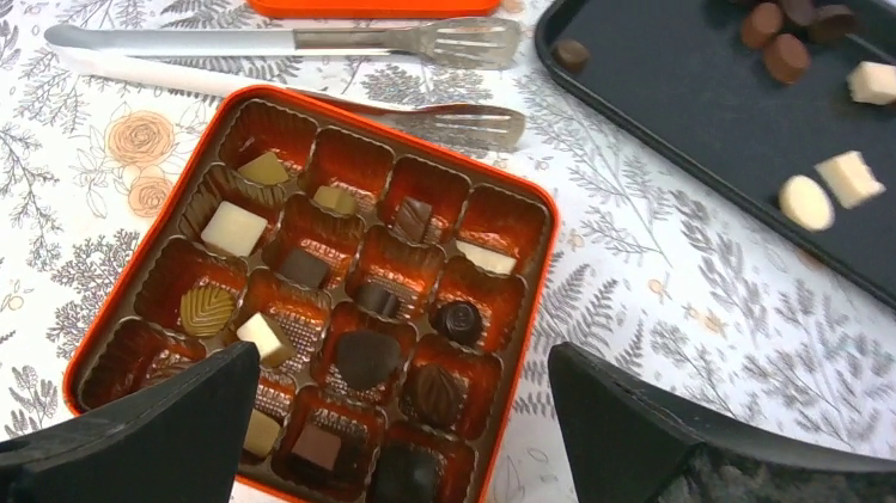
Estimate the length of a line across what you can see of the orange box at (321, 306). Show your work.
Physical span ≈ 18.3 cm
Opposite edges: (144, 238), (515, 382)
Span in pixels = √((515 − 144)² + (382 − 238)²) = 398 px
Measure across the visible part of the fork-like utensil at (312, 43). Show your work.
Physical span ≈ 30.4 cm
Opposite edges: (48, 43), (518, 43)
Span in pixels = 518 − 48 = 470 px
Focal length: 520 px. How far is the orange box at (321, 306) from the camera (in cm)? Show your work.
Depth = focal length × physical span / span in pixels = 520 × 18.3 / 398 = 23.9 cm
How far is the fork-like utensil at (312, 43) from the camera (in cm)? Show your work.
Depth = focal length × physical span / span in pixels = 520 × 30.4 / 470 = 33.6 cm
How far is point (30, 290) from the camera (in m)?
0.28
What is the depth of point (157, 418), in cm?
8.9
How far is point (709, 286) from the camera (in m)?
0.33
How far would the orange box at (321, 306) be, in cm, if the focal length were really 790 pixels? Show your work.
Depth = focal length × physical span / span in pixels = 790 × 18.3 / 398 = 36.3 cm
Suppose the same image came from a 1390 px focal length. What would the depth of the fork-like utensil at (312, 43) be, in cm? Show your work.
Depth = focal length × physical span / span in pixels = 1390 × 30.4 / 470 = 89.9 cm
